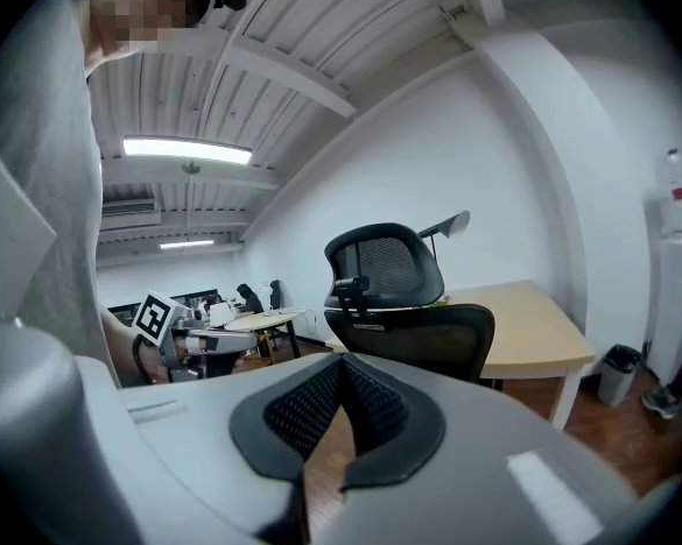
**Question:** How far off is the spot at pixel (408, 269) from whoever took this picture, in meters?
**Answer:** ~0.340 meters

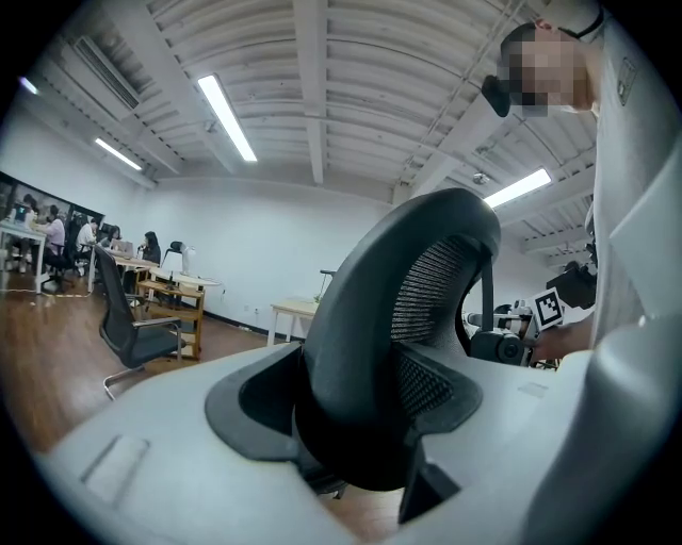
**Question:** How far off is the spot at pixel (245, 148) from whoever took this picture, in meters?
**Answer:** ~1.446 meters

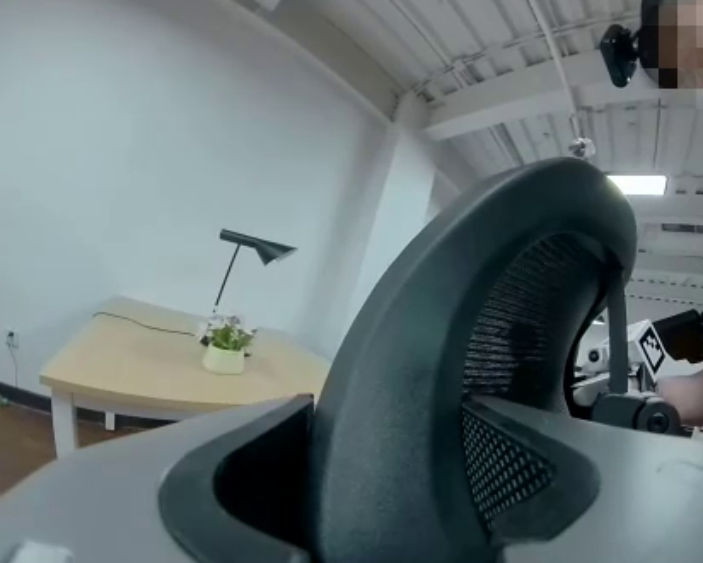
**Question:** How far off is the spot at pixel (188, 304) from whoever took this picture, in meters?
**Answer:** ~1.342 meters

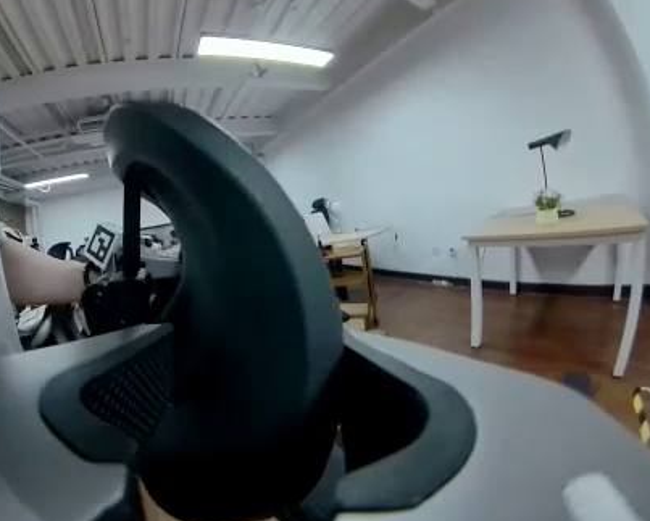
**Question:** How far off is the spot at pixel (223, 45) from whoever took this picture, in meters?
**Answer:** ~1.180 meters

